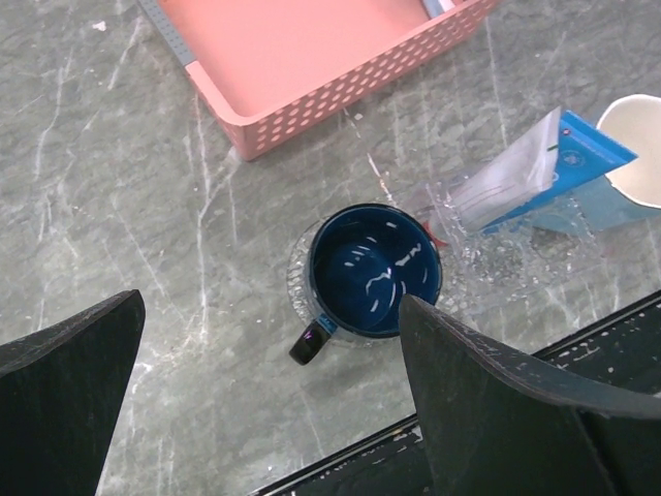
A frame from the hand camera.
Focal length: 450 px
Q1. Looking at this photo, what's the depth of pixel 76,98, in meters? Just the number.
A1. 0.382

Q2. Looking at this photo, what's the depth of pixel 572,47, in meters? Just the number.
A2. 0.480

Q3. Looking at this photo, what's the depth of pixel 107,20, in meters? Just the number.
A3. 0.405

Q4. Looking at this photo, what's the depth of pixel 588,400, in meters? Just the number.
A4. 0.068

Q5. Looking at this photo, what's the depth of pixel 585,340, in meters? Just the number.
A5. 0.402

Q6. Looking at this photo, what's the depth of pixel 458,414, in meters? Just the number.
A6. 0.101

